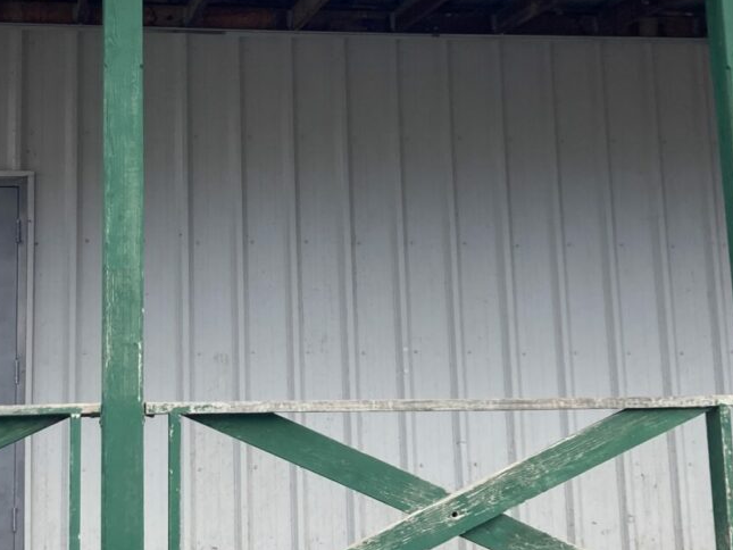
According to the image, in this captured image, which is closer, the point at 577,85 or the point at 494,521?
the point at 494,521

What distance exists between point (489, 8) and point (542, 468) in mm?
2966

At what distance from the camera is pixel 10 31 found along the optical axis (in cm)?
669

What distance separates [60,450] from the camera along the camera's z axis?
21.7ft

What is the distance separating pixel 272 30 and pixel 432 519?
307cm

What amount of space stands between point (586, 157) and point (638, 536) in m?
2.01

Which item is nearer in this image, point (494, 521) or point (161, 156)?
point (494, 521)

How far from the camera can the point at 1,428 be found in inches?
185

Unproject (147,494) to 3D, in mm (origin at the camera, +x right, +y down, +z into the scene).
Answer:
(-1137, 1128, 6887)

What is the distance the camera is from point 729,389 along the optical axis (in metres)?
7.26

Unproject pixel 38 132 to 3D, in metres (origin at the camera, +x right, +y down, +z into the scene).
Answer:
(-1.71, -0.74, 6.72)

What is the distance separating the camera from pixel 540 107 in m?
7.22

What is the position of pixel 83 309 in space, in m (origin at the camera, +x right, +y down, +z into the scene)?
(-1.44, 0.17, 6.67)

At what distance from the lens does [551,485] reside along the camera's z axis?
16.0ft

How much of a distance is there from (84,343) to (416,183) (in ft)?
6.34

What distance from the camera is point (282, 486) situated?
681cm

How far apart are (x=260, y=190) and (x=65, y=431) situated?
5.16ft

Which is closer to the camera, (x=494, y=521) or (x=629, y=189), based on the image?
(x=494, y=521)

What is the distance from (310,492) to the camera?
682 cm

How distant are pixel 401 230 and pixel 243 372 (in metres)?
1.12

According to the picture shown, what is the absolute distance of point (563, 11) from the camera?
7173 millimetres
